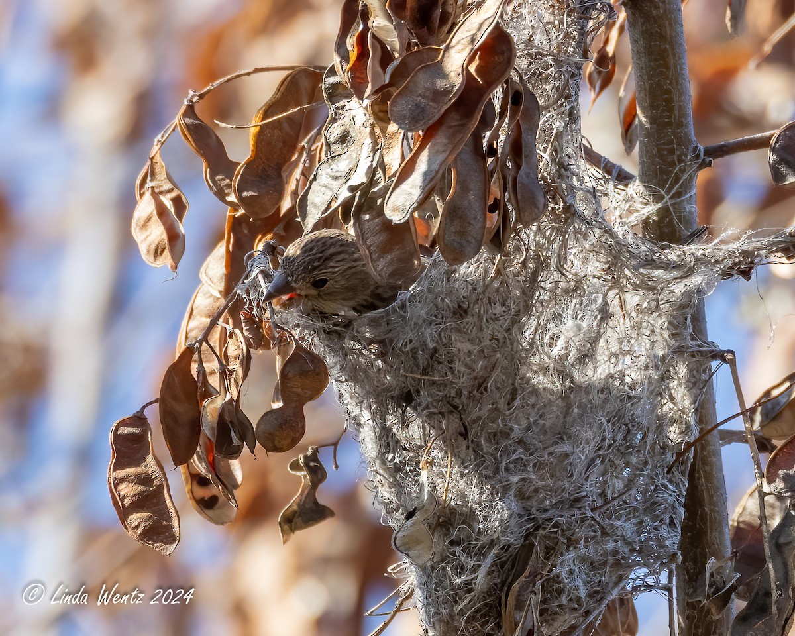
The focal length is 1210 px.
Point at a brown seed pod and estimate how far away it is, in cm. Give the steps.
Position in the image: (302, 377)
Edge pixels: (294, 404), (309, 350)
Size in the image = √((309 - 294)² + (404 - 350)²) = 56 px
Physical size ≈ 1.6 cm
Depth = focal length · physical size / size in the image = 1210 · 1.6 / 56 = 34.6 cm
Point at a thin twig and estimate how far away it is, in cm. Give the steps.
Position in the image: (759, 477)
Edge pixels: (733, 351), (776, 616)
Size in the image = √((776 - 733)² + (616 - 351)²) = 268 px
Physical size ≈ 7.9 cm
Depth = focal length · physical size / size in the image = 1210 · 7.9 / 268 = 35.7 cm
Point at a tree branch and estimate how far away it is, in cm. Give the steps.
Position in the image: (739, 146)
Edge pixels: (703, 155), (778, 131)
Size in the image = √((778 - 703)² + (155 - 131)²) = 79 px
Physical size ≈ 2.5 cm
Depth = focal length · physical size / size in the image = 1210 · 2.5 / 79 = 38.3 cm
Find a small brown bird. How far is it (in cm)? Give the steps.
Position in the image: (328, 277)
Edge pixels: (279, 266), (398, 290)
Size in the image = √((398 - 279)² + (290 - 266)²) = 121 px
Physical size ≈ 4.2 cm
Depth = focal length · physical size / size in the image = 1210 · 4.2 / 121 = 42.0 cm
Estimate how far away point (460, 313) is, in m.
0.37
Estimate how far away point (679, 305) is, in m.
0.38
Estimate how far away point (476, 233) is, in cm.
29.1
